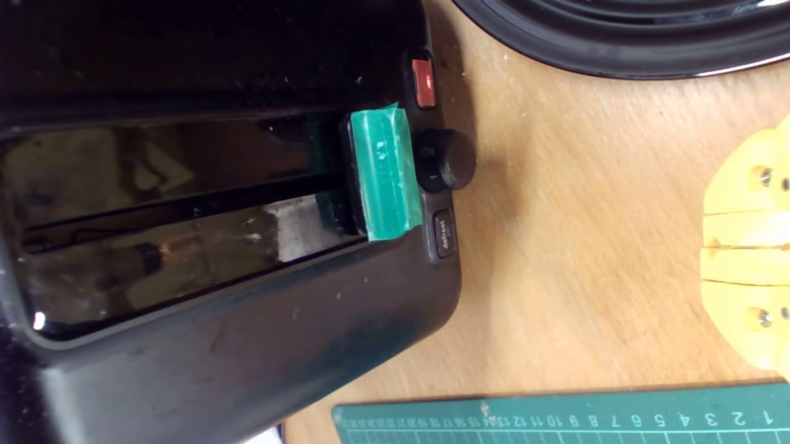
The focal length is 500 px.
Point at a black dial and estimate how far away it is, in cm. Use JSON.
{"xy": [446, 160], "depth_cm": 26.0}
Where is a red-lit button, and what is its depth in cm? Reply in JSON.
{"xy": [422, 83], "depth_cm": 27.1}
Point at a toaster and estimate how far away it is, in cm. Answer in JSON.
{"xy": [224, 340], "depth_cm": 19.6}
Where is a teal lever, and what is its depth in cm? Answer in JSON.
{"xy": [382, 175], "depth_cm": 23.4}
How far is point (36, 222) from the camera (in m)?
0.151
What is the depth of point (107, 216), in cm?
16.5
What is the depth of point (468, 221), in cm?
33.4
